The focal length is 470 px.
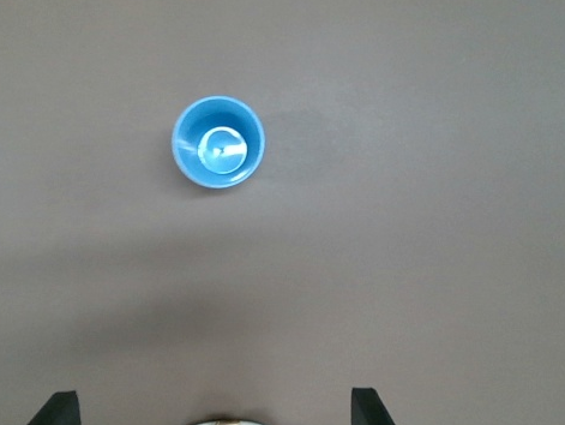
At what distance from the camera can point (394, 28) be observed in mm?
537

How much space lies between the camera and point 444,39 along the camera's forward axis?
542 mm

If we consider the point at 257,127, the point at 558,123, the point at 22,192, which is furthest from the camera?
the point at 558,123

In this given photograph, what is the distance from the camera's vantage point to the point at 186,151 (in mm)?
461

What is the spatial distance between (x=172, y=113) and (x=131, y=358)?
0.29 metres

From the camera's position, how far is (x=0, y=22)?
1.636ft

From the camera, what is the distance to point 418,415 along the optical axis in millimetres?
570

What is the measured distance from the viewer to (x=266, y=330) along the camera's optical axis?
1.795 feet

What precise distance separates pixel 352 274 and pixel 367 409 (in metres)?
0.42

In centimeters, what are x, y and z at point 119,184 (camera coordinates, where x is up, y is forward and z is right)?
(3.2, 52.2, -18.8)

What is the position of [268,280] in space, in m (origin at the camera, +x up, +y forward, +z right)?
(-0.080, 0.543, -0.018)

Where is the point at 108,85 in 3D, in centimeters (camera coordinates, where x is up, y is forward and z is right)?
(14.3, 51.4, -19.7)

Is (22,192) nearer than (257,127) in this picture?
No

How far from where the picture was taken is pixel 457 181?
0.56m

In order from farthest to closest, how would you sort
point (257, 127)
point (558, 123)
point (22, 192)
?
point (558, 123), point (22, 192), point (257, 127)

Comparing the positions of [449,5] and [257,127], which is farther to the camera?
[449,5]

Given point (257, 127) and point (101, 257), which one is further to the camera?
point (101, 257)

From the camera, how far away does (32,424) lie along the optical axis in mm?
120

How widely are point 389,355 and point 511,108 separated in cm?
32.0

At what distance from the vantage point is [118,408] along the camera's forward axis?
1.763 ft

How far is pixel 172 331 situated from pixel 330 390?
0.20 metres

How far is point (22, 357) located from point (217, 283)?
25.1 cm

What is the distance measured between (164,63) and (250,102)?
4.14 inches
